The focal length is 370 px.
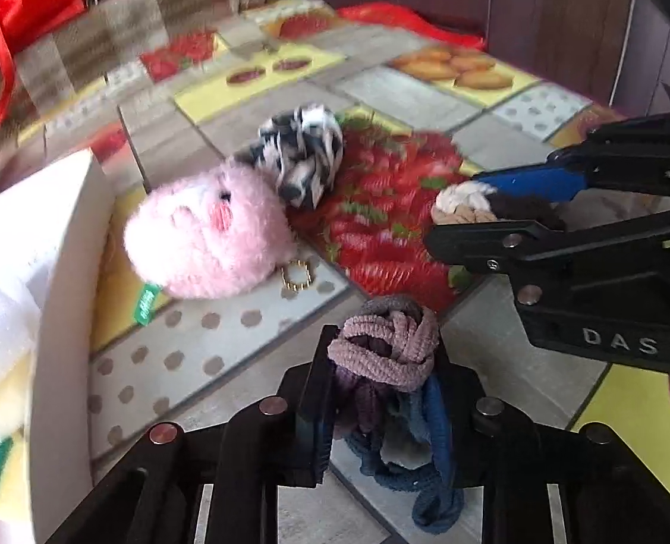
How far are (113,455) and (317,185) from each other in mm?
154

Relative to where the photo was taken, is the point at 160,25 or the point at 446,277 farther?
the point at 160,25

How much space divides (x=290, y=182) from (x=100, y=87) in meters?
0.416

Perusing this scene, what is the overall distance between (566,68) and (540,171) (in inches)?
14.43

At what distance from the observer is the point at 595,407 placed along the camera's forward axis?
0.105m

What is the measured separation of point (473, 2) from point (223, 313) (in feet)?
2.218

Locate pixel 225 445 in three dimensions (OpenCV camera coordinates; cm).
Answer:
(-2.3, 3.5, 6.6)

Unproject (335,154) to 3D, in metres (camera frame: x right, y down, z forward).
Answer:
(0.000, -0.060, 0.182)

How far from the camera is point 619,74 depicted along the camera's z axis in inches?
11.65

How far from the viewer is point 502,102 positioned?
0.756 ft

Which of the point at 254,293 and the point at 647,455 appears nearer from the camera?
the point at 647,455

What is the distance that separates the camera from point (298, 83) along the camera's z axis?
0.948ft

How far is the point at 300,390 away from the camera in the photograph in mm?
86

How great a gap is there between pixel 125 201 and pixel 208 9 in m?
0.506

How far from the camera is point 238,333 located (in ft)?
0.487

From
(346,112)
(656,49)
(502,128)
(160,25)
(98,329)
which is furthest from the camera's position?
(160,25)

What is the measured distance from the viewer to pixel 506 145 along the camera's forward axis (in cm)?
20.2

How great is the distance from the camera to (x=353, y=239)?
17.2 cm

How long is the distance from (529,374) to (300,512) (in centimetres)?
9.6

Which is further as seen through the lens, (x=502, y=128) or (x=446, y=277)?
(x=502, y=128)

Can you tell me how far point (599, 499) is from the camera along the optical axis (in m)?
0.043

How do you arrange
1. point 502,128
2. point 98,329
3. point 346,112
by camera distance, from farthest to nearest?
point 346,112 → point 502,128 → point 98,329

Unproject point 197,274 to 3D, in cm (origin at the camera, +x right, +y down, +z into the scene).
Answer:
(-5.4, 0.2, 13.6)
